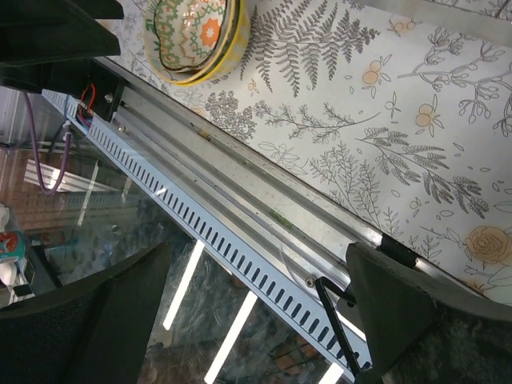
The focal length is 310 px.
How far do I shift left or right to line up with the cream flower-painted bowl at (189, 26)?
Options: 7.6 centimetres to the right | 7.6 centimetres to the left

7.6 centimetres to the left

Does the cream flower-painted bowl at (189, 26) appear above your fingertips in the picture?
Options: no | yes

yes

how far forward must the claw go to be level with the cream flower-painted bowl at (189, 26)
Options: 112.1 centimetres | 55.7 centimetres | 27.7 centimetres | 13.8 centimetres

27.7 centimetres

